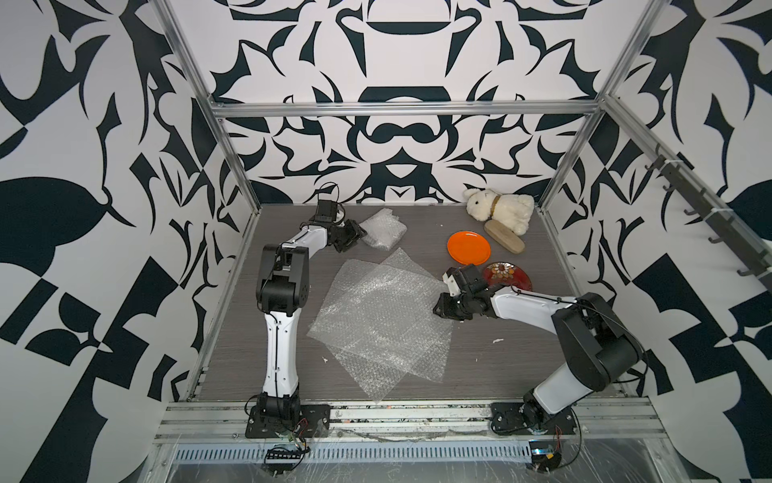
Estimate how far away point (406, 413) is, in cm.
77.1
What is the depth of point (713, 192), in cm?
62.7
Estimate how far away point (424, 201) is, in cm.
126.8
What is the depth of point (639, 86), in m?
0.814
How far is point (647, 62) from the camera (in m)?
0.787
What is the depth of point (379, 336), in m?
0.883
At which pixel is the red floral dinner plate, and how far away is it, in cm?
(498, 272), 103.0 cm
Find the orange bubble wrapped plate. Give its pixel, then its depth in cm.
(469, 248), 108.8 cm
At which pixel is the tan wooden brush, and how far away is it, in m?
(505, 237), 1.092 m
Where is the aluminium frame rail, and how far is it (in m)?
(460, 104), 0.963 m
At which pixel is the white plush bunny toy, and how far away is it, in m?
(513, 211), 1.093 m
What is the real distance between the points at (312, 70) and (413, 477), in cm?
106.8
